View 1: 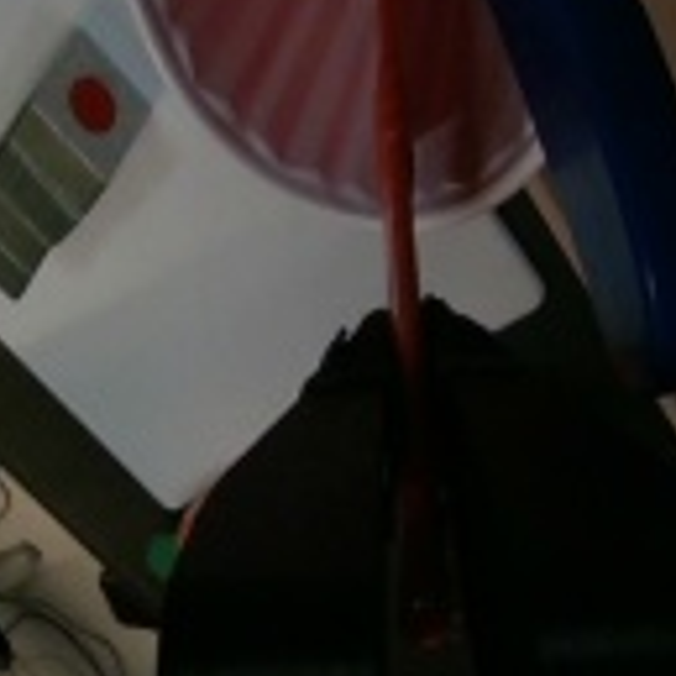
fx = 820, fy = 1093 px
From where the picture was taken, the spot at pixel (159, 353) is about 44.0 cm away.
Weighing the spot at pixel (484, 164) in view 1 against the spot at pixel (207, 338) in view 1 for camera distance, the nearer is the spot at pixel (484, 164) in view 1.
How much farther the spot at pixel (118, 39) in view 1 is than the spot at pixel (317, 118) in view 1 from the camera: 11.7 cm.
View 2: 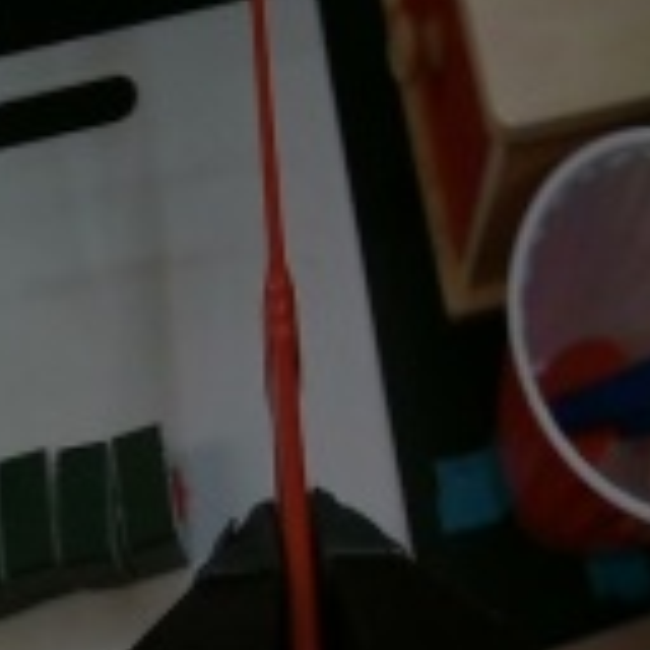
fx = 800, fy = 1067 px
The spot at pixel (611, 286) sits 31.1 cm from the camera.
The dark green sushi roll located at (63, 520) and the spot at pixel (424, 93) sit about 21.3 cm from each other.
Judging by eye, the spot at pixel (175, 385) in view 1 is 45.0 cm from the camera.
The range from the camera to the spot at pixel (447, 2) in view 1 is 20.3 cm.
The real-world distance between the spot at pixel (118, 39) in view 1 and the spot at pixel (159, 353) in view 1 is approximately 14.6 cm.
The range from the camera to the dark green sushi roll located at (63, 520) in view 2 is 28.9 cm.
